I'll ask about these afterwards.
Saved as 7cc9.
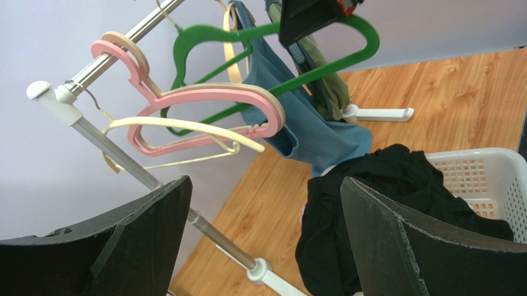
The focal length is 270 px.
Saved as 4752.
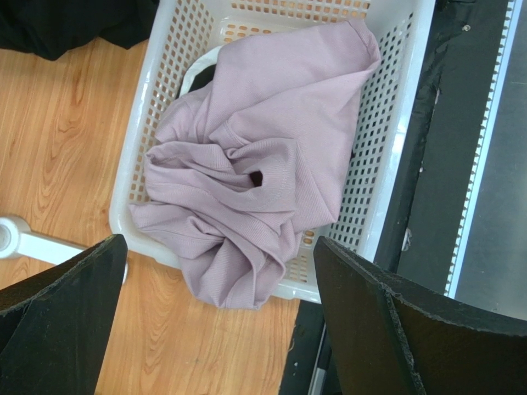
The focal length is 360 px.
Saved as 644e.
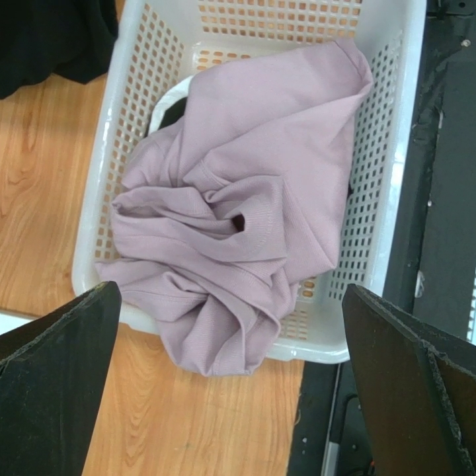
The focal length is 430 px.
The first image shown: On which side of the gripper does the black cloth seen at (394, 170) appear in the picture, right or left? right
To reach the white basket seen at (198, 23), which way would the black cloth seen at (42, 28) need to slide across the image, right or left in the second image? right
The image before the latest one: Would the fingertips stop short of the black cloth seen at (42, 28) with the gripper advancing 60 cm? no
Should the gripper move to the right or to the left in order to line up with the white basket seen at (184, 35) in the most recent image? left
